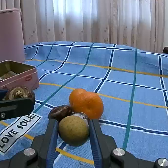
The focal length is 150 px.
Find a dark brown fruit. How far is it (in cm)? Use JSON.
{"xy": [60, 112], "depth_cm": 20.8}
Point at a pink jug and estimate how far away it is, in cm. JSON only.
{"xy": [2, 34], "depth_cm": 47.8}
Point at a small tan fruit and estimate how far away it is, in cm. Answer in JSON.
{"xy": [73, 131], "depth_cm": 11.1}
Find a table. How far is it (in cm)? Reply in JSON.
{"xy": [167, 112], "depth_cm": 22.9}
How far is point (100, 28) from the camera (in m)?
1.429
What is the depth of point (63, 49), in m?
0.533
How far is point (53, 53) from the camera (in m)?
0.543
